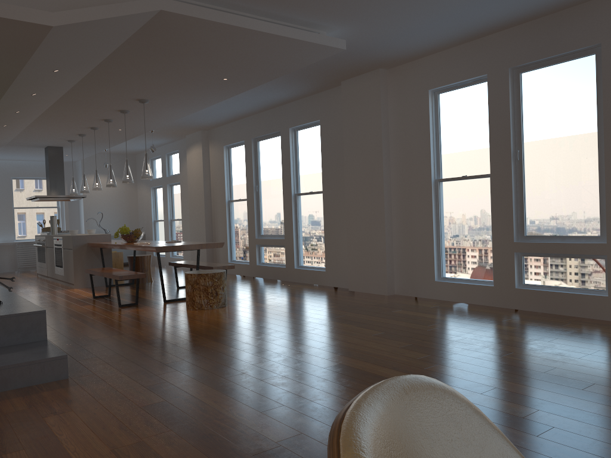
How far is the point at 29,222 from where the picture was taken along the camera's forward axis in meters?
12.4

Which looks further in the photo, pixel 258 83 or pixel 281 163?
pixel 281 163

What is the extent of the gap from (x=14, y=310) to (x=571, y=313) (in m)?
4.58

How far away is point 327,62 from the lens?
5970 mm

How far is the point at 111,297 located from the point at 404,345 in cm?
464

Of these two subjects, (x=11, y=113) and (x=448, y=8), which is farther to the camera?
(x=11, y=113)

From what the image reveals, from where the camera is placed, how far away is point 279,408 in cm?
269

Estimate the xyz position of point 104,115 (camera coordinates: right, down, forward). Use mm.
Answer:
(-2851, -1606, 7513)

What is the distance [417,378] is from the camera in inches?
30.1

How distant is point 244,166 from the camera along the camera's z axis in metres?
9.30

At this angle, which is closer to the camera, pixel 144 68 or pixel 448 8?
pixel 448 8

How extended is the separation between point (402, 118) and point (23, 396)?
15.6 ft

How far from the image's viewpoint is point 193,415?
2.64 meters

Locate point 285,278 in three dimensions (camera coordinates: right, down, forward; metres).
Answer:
(-0.31, 0.77, 8.24)

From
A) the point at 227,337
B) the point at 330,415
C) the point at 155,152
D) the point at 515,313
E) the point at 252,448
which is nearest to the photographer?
the point at 252,448

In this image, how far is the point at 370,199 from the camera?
6.49 m

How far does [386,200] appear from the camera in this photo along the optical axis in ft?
20.8

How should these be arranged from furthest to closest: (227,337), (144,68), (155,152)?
1. (155,152)
2. (144,68)
3. (227,337)

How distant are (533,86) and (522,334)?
93.4 inches

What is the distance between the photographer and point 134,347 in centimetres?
414

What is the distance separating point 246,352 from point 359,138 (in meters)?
3.57

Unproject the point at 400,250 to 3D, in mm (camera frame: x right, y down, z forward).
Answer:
(1127, 259, 6305)

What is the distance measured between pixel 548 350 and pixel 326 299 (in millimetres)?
2952
